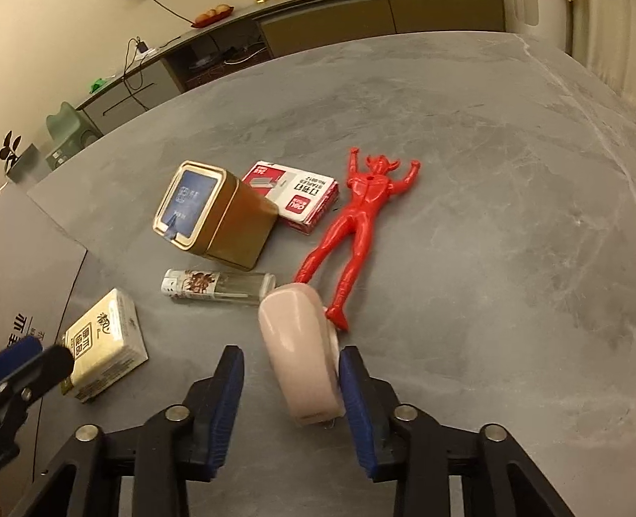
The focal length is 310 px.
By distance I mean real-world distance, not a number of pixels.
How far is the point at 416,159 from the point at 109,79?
191.9cm

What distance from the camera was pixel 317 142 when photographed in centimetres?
24.8

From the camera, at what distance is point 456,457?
0.209 ft

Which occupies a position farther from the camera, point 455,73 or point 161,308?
point 455,73

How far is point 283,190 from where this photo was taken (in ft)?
0.65

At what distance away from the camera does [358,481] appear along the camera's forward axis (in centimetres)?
11.0

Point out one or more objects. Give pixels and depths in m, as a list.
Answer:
- lighter [218, 285]: 0.177 m
- gold tin [218, 217]: 0.152 m
- pink stapler [303, 361]: 0.113 m

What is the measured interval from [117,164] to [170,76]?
121.2 cm

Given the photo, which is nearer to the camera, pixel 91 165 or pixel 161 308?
pixel 161 308

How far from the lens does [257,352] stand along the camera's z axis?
0.16 meters

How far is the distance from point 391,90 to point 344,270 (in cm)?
21.7

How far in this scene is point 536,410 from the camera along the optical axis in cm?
10.4

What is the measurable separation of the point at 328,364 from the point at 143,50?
1.87m

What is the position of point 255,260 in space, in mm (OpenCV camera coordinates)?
(-38, 1, 189)

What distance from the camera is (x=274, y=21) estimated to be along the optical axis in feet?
3.40

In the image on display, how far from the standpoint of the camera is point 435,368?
0.13 m

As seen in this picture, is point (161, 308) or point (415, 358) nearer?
point (415, 358)

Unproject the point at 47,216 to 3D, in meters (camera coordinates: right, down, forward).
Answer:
(-0.260, -0.046, 0.212)
